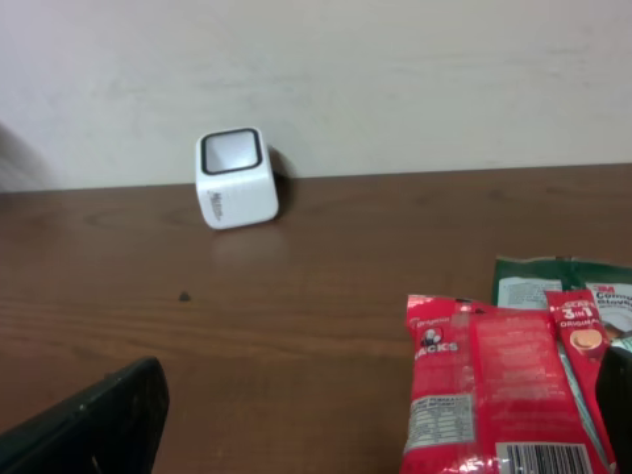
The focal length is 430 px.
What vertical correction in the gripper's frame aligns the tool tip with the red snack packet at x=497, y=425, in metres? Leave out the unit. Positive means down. 0.114
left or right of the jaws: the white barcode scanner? left
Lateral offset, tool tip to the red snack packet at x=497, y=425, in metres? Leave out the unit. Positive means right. 0.064
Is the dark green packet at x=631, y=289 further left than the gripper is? no
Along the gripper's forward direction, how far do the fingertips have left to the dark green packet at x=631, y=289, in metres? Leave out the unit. 0.222
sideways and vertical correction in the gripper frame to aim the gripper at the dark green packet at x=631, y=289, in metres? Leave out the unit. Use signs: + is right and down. (0.205, 0.110)
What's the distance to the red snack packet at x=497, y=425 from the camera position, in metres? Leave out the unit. 0.225
